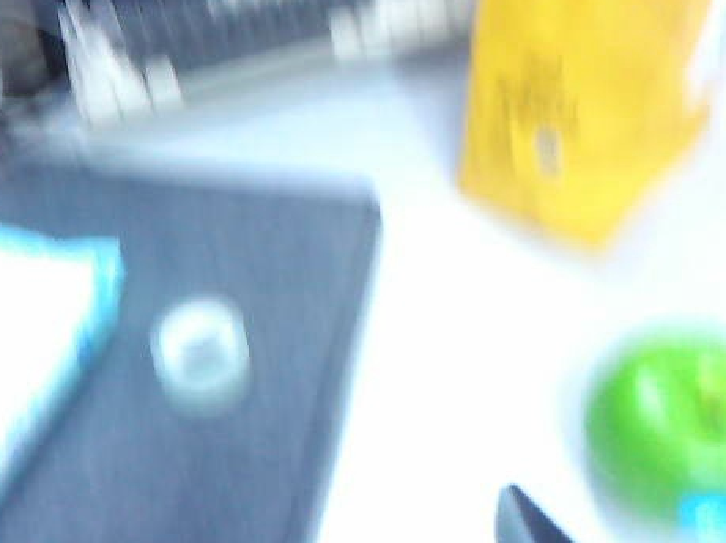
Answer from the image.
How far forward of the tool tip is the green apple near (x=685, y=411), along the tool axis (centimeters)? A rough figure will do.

13 centimeters

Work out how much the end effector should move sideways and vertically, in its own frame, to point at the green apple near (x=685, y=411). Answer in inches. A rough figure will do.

6 inches right / 4 inches down

